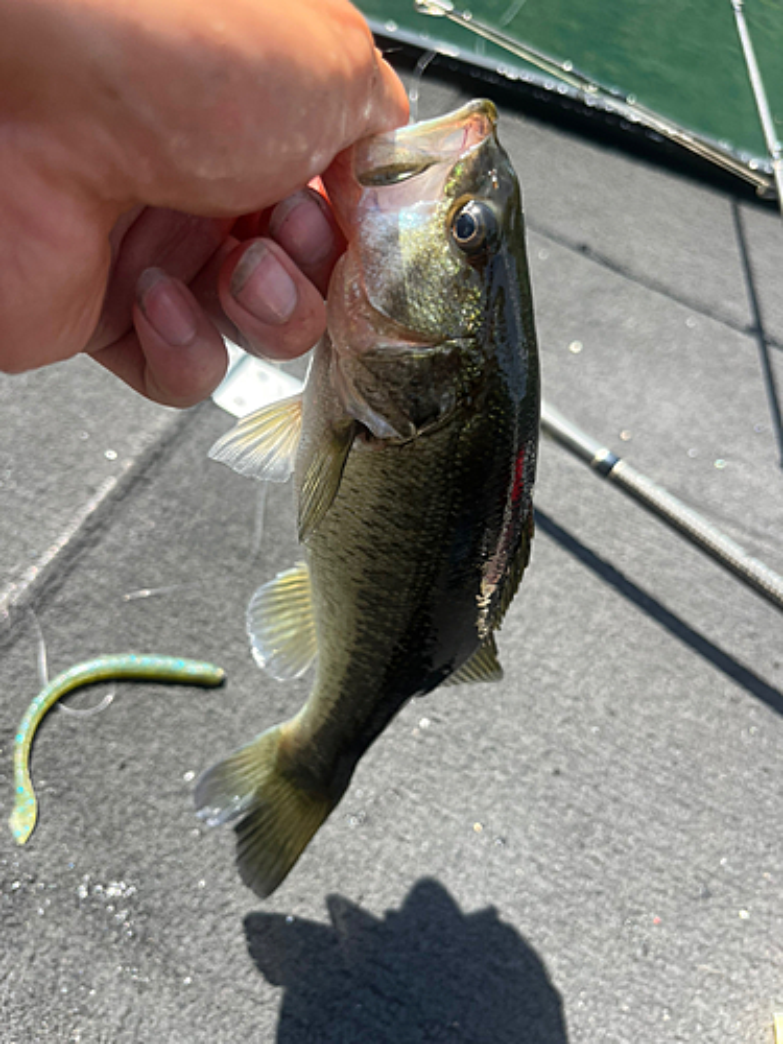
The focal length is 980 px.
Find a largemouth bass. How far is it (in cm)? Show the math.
Position in the image: (391, 470)
Opposite edges: (272, 890), (479, 101)
Size in the image = √((479 − 272)² + (890 − 101)²) = 816 px
Physical size ≈ 26.0 cm
Depth = focal length × physical size / size in the image = 980 × 26.0 / 816 = 31.2 cm
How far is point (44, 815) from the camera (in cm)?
44.7
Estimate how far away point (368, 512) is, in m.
0.323
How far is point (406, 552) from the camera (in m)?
0.323
